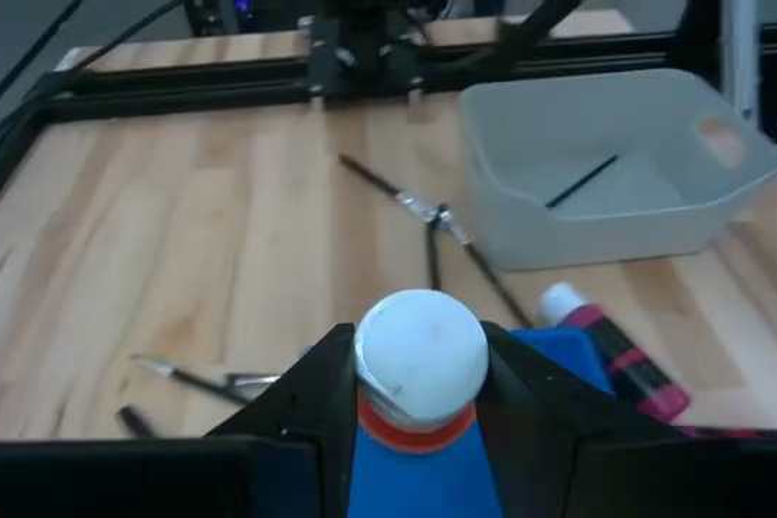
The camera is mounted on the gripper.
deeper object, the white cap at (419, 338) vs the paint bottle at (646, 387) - The paint bottle
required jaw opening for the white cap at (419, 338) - 1.0 inches
